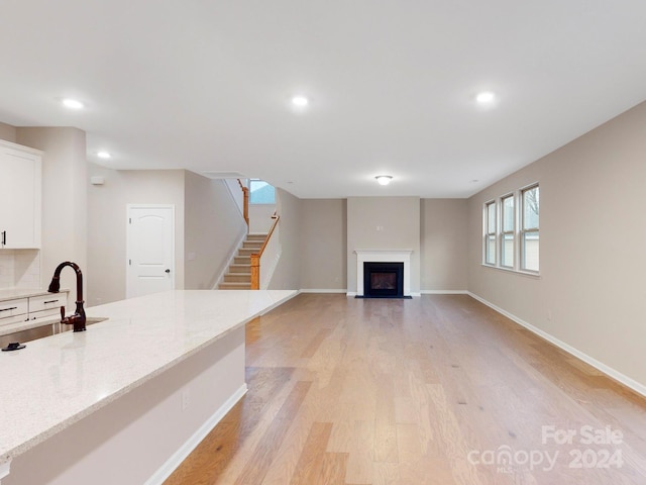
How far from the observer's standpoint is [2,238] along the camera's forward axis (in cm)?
360

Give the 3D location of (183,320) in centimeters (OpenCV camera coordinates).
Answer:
(-84, 47, 223)

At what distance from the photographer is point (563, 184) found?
4.69m

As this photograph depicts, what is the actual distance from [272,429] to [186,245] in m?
4.31

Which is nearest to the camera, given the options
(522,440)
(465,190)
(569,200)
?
(522,440)

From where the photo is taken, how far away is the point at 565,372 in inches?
150

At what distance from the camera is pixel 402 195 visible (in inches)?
366

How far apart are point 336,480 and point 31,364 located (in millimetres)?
1633

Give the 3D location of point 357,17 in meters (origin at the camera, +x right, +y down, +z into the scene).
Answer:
(0.19, -1.25, 2.06)

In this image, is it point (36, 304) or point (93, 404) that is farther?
point (36, 304)

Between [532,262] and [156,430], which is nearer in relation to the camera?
[156,430]

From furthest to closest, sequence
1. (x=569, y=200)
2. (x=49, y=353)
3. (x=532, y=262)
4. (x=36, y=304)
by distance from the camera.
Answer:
(x=532, y=262)
(x=569, y=200)
(x=36, y=304)
(x=49, y=353)

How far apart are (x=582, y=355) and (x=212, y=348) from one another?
4.08 metres

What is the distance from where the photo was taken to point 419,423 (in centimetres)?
275

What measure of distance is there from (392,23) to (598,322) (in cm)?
376

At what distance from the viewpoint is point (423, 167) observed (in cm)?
597

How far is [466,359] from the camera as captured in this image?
4.27m

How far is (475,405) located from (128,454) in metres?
2.55

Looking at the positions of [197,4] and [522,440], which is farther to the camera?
[522,440]

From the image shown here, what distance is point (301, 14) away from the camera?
2.04 meters

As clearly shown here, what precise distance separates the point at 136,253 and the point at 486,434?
5.78m

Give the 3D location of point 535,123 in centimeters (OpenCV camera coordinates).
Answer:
(219, -122, 382)

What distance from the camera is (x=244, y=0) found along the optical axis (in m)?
1.92
